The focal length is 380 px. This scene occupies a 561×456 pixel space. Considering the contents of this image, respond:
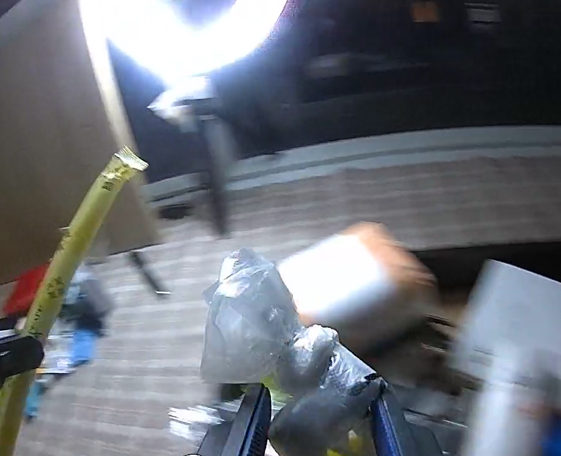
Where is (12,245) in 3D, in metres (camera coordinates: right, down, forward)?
(-0.528, 0.006, 0.602)

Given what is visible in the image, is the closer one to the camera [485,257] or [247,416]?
[247,416]

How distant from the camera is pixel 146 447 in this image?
11.37 inches

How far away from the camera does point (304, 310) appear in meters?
0.250

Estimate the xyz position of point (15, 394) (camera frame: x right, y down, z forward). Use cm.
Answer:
(-15.0, 8.1, 15.4)

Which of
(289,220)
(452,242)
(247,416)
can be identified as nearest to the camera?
(247,416)

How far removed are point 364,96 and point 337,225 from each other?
0.230 meters

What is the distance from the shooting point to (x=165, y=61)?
422 millimetres

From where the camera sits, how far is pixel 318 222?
1.570ft

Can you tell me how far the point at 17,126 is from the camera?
48.9cm

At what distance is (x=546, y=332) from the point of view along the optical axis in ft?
0.748

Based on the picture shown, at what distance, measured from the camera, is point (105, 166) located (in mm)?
503

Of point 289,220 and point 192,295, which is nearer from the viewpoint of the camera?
point 192,295

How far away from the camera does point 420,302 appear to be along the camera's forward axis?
0.241 m

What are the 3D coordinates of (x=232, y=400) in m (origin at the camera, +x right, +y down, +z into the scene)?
(-0.038, 0.125, 0.254)

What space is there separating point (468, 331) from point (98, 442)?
365 mm

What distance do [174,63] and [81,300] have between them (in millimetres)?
339

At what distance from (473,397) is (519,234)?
239 mm

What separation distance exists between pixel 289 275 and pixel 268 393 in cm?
17.6

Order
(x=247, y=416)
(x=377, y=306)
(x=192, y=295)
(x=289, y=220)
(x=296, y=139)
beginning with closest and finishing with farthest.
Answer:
(x=247, y=416) < (x=377, y=306) < (x=192, y=295) < (x=289, y=220) < (x=296, y=139)

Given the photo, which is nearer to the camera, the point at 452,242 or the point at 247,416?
the point at 247,416

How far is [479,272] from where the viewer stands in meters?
0.311

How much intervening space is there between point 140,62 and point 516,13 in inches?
20.93
